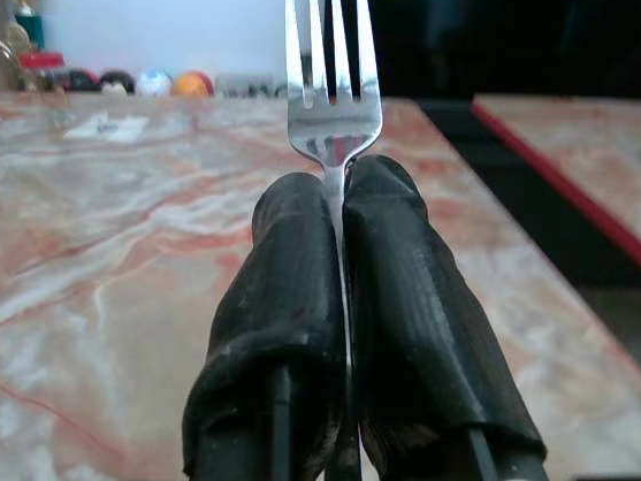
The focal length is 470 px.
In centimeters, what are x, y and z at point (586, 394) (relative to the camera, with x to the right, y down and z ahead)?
(14.1, 8.1, 24.3)

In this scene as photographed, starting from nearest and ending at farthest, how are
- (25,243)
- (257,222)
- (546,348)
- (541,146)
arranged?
(257,222) → (546,348) → (25,243) → (541,146)

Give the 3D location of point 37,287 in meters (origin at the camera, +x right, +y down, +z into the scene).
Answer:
(-0.189, 0.031, 0.306)

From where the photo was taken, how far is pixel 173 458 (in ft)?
0.661

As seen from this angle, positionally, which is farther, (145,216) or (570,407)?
(145,216)

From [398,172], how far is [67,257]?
12.36 inches

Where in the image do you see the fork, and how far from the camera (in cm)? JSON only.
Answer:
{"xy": [335, 122], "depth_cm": 10.9}

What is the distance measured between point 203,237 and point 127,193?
0.121 metres

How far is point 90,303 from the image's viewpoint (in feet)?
0.960

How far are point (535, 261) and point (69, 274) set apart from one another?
13.54 inches

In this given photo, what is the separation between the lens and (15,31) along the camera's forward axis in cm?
118.9

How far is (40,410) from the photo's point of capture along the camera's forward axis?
0.725 ft

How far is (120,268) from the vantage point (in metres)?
0.329

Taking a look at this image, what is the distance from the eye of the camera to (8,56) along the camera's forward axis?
3.978 feet

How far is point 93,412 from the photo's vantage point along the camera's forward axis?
0.727 feet

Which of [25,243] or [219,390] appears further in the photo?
[25,243]

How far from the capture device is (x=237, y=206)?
423 millimetres

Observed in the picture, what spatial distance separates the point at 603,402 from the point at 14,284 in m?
0.362
